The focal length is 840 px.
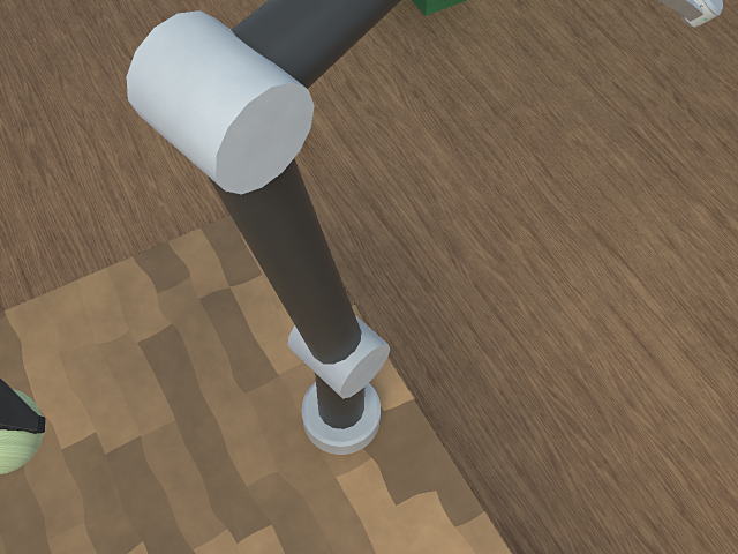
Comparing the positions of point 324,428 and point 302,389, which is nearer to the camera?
point 324,428

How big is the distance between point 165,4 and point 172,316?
1.593 m

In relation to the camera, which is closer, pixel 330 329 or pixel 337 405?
pixel 330 329

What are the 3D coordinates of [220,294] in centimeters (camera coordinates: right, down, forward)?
(-19.3, 2.3, 109.1)

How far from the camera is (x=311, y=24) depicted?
1.579 ft

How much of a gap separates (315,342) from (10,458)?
0.264 metres

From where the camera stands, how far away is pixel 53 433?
989 mm

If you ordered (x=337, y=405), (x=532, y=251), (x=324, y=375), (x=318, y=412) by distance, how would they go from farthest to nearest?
(x=532, y=251) → (x=318, y=412) → (x=337, y=405) → (x=324, y=375)

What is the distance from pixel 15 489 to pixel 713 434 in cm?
135.9

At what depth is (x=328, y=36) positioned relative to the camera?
49.0 centimetres

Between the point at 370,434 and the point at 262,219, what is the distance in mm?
486

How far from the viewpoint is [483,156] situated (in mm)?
2113

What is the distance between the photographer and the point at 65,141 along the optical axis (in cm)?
212.1

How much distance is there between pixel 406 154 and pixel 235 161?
1698 millimetres

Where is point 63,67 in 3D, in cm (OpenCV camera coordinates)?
(-82.1, -56.3, 225.7)

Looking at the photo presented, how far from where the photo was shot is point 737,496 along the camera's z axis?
5.455 ft

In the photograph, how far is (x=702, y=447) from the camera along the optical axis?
1.716 m

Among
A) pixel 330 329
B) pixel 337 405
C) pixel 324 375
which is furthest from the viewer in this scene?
pixel 337 405

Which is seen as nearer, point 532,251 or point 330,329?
point 330,329

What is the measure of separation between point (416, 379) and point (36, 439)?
1.203 m

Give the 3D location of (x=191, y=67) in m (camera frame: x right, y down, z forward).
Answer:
(-0.091, -0.108, 0.433)

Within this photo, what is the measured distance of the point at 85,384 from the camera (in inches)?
40.23

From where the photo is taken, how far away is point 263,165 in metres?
0.464
